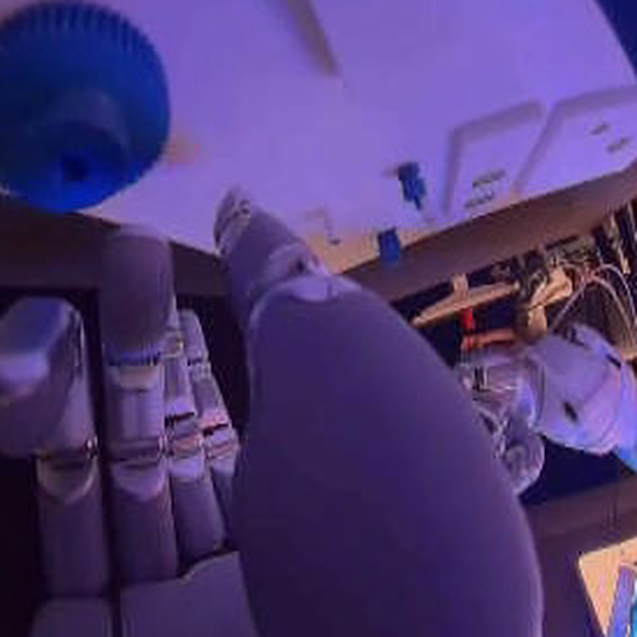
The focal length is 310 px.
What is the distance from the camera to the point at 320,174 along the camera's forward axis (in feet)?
0.527

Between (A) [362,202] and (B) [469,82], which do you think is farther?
(A) [362,202]

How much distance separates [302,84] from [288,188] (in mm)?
65

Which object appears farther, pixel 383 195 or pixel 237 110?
pixel 383 195

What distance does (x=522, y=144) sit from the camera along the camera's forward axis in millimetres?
164

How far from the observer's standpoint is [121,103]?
0.062m

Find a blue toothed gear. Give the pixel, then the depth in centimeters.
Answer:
(66, 103), 5.1 centimeters

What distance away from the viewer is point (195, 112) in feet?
0.312

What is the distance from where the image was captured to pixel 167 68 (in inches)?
2.96

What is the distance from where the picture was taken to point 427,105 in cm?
12.7

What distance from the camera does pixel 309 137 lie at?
13.0 cm

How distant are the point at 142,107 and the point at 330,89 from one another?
6.7cm

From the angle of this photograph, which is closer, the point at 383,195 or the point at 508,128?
the point at 508,128

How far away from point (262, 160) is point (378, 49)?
0.064m

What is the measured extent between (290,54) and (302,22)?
11mm

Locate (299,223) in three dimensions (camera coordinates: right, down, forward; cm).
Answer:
(-1.2, -5.1, 20.8)

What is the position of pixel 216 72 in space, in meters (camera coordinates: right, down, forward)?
(-0.030, -0.062, 0.084)

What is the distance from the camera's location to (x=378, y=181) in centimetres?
18.6
